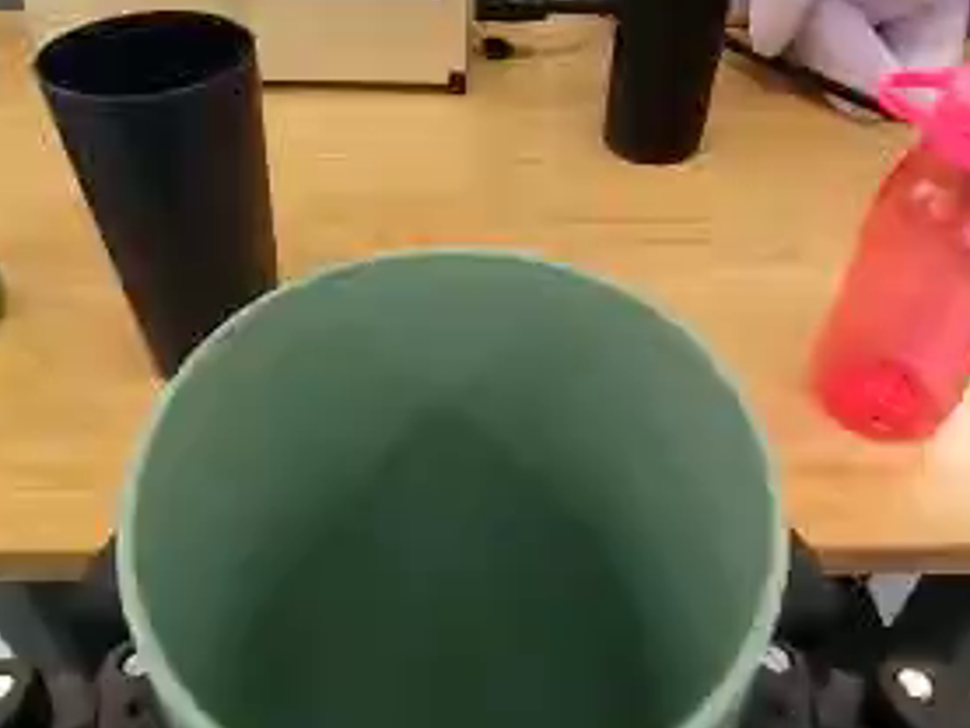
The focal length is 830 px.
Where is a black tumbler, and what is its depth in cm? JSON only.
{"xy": [145, 106], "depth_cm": 32.0}
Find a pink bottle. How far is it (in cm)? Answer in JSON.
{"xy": [964, 208], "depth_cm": 32.9}
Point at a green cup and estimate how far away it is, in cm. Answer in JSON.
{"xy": [456, 558], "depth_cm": 15.8}
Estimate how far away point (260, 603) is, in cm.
13.7
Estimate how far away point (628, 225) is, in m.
0.549
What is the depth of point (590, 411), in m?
0.129
